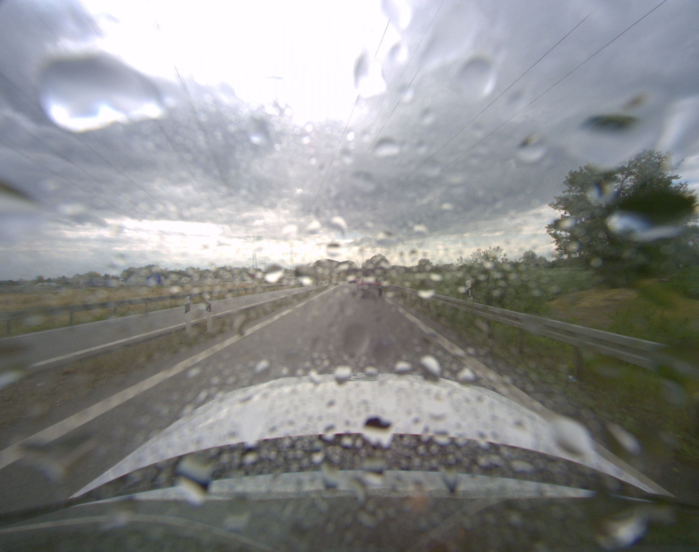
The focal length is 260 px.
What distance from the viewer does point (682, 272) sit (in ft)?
198

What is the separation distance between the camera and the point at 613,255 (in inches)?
1739

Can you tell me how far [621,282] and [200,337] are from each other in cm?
6026

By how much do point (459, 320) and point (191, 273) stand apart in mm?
7901

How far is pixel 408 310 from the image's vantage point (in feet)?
36.7

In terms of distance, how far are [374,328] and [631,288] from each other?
177ft

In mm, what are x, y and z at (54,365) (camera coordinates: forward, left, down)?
(5068, 5805, 1737)

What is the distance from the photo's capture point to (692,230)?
46.3 metres

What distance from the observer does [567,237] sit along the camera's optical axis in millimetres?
54611

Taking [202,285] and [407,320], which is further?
[407,320]

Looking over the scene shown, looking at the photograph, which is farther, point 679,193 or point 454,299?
point 679,193

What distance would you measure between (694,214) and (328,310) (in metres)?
61.9

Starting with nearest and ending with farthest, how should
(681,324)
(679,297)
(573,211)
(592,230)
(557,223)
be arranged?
1. (681,324)
2. (679,297)
3. (592,230)
4. (573,211)
5. (557,223)

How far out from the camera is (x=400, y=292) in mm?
19219

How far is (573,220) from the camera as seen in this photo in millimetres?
48467

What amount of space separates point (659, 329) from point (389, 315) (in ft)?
22.6

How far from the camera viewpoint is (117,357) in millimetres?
5049

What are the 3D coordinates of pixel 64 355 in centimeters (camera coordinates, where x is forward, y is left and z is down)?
(545, 604, 167)

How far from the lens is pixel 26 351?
6036 mm

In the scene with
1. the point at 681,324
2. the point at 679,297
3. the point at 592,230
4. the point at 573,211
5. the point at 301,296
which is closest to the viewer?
the point at 681,324

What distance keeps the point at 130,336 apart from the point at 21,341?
4044 millimetres

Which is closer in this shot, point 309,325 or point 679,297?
point 309,325

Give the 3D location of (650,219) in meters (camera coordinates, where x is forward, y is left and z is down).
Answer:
(42.43, -48.08, -8.82)
